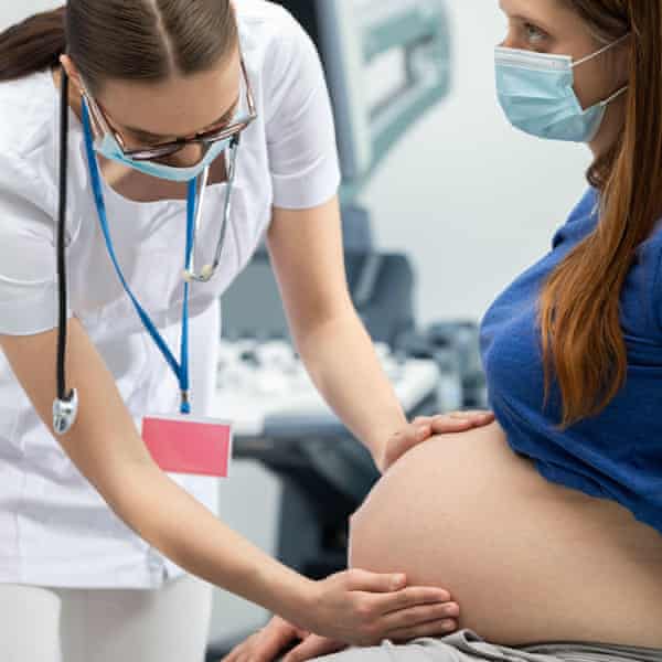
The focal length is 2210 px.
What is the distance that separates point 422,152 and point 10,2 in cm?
376

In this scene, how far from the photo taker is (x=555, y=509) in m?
2.50

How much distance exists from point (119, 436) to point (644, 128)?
740 mm

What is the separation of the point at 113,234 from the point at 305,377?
217 cm

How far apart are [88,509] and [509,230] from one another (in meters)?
4.15

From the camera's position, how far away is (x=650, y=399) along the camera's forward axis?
7.75 ft

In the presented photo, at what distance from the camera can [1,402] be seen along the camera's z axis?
293 centimetres

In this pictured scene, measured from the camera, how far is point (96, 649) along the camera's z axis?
3059 mm

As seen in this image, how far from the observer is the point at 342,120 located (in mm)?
5128

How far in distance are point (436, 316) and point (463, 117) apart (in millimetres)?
692

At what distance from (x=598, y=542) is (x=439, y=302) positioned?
16.0ft

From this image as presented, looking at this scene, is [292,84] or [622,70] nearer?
[622,70]

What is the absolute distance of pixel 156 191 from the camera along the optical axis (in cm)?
279

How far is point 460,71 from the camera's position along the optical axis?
6987 millimetres

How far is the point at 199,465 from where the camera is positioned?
9.62ft

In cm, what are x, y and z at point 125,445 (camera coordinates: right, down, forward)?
(-25, 14, 266)

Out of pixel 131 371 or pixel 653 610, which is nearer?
pixel 653 610

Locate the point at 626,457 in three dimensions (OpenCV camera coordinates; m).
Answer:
(0.32, 0.14, 2.37)

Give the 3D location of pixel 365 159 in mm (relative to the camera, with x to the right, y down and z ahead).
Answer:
(83, -409, 5252)

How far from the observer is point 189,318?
309cm

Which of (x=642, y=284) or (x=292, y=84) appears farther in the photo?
(x=292, y=84)
